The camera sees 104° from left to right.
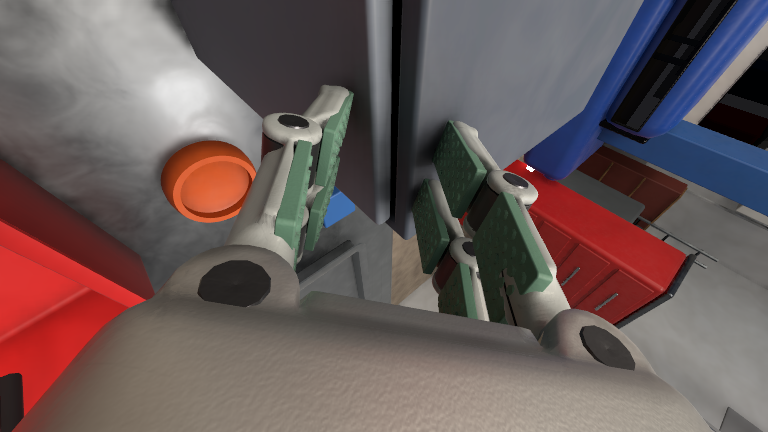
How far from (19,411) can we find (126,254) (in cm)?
17.6

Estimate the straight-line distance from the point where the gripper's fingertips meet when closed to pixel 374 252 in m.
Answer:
0.818

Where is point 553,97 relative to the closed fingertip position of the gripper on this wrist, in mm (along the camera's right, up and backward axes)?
(112, 62, -72)

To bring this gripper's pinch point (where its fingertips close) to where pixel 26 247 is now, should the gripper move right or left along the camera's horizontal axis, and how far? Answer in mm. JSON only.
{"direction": "left", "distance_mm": 279}

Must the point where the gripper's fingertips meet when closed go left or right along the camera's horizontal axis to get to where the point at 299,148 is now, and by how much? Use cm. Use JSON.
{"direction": "left", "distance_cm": 2.2}

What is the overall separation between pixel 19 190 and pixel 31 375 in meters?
0.230

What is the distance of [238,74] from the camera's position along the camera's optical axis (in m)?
0.238

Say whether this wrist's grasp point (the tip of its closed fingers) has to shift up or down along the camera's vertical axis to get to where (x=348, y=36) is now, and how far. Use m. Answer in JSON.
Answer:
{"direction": "up", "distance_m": 0.047}

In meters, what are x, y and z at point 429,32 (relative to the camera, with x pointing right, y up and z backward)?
(0.014, 0.058, -0.094)

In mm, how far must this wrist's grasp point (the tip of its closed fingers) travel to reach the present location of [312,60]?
64

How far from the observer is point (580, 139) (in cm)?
268.2

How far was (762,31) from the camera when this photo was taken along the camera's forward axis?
2525 mm

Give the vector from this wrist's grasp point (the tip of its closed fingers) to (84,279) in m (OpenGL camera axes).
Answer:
(-0.277, -0.076, -0.149)

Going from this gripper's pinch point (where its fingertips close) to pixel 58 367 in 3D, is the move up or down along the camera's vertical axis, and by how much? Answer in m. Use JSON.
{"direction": "down", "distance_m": 0.194}

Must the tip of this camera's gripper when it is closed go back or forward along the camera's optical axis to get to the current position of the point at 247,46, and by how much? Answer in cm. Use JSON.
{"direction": "forward", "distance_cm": 6.3}

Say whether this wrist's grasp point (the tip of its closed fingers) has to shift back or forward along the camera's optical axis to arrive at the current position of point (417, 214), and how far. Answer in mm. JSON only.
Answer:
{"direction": "forward", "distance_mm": 20}

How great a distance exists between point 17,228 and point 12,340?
280 mm

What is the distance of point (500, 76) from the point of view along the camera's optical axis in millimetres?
139

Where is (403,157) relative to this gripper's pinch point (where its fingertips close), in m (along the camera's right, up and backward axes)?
(0.008, 0.009, -0.008)

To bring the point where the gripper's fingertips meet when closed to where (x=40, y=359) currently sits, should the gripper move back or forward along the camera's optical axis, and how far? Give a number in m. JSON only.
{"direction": "forward", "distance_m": 0.230}
